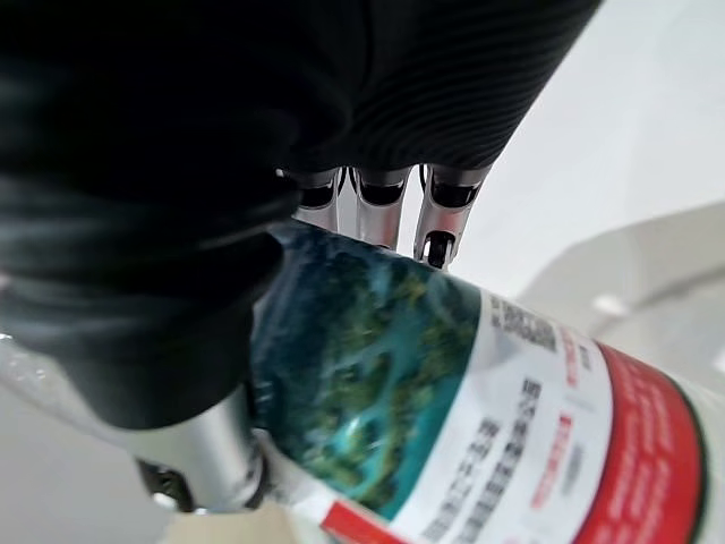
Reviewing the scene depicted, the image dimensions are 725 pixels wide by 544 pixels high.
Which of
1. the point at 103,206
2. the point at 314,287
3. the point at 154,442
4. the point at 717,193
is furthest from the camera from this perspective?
the point at 717,193

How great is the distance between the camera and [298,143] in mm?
55

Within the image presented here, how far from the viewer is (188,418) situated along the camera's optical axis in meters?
0.059

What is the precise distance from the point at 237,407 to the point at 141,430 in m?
0.016

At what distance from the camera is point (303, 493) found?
7.6 cm

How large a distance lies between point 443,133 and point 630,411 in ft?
0.240

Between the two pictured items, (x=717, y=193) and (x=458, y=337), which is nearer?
(x=458, y=337)

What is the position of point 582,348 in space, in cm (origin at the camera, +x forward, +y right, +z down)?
(8.5, 5.7, 1.6)

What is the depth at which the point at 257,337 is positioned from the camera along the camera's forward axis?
0.261ft

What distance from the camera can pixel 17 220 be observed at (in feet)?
0.129

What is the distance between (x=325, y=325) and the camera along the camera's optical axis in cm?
7.9

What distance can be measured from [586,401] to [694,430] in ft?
0.086

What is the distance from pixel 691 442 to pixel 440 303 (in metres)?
0.062

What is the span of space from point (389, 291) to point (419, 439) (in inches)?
1.28

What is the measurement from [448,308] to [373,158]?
0.127 feet

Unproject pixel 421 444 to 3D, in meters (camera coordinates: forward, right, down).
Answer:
(0.069, 0.014, 0.033)

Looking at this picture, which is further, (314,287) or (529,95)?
(314,287)

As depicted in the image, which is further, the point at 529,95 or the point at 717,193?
the point at 717,193

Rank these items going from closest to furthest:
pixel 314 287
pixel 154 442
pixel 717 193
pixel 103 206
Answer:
pixel 103 206 < pixel 154 442 < pixel 314 287 < pixel 717 193

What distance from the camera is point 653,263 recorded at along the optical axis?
13.7 centimetres

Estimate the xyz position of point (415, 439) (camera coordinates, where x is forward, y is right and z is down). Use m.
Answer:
(0.070, 0.013, 0.032)

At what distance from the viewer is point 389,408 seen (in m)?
0.072

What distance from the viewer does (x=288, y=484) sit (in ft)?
0.252
